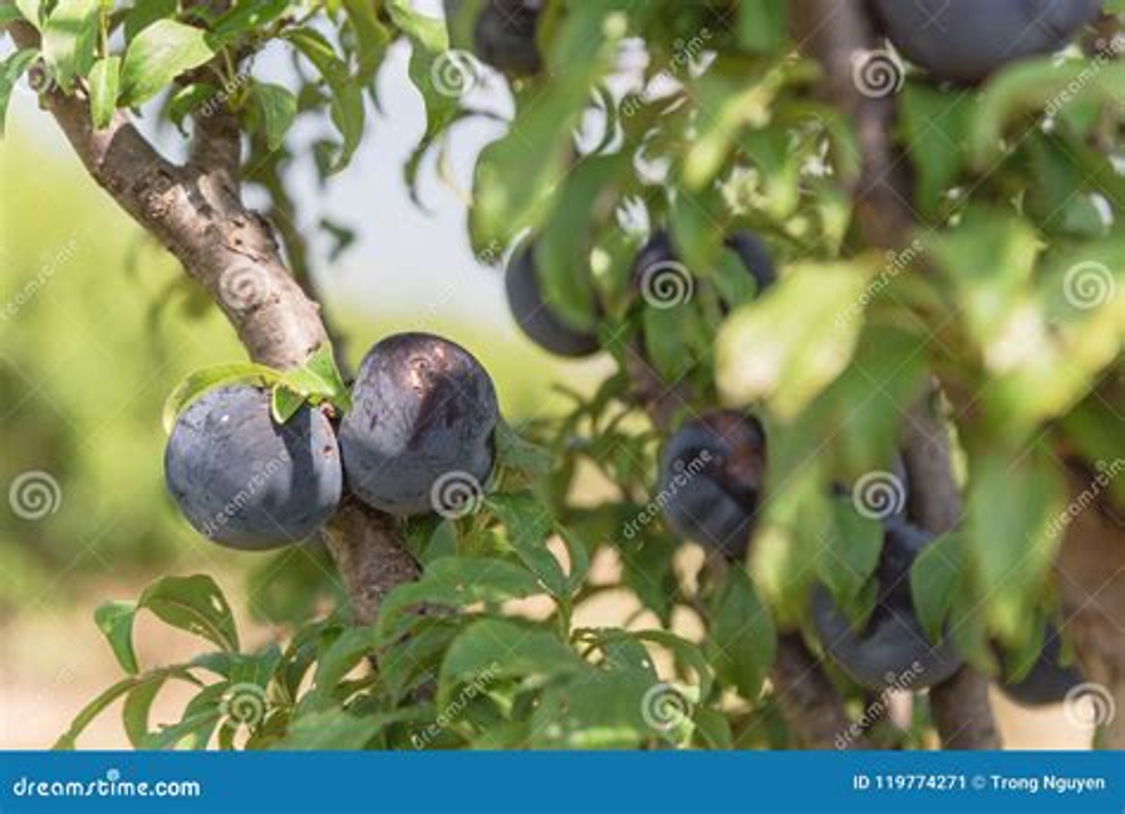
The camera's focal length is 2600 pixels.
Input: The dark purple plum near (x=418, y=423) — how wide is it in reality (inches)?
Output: Roughly 2.2 inches.
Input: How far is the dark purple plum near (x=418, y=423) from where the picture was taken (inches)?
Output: The camera is 31.4 inches from the dark purple plum near (x=418, y=423).
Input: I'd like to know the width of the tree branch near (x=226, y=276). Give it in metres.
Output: Around 0.026 metres across.
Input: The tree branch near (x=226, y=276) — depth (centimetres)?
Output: Its depth is about 81.9 centimetres.
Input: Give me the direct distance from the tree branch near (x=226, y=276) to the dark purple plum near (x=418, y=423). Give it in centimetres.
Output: Somewhere around 8.0 centimetres.
